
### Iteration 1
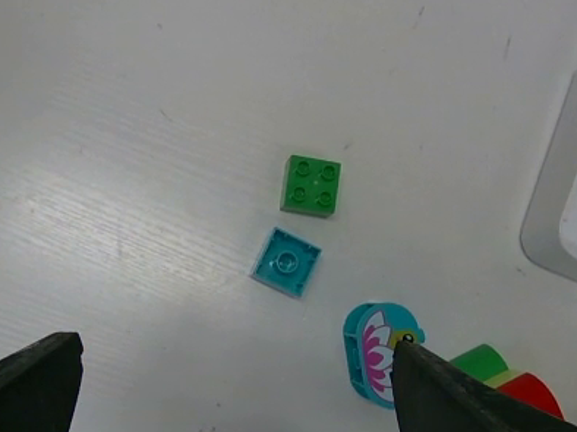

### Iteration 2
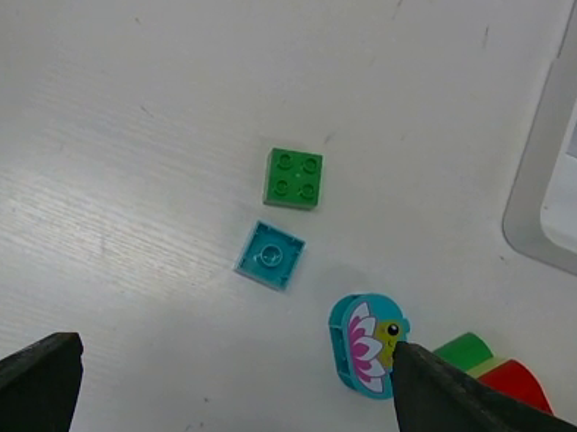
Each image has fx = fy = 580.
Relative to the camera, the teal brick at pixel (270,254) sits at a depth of 34.8 cm.
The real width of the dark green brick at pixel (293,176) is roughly 3.2 cm.
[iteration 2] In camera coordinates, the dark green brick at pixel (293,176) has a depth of 34.8 cm.
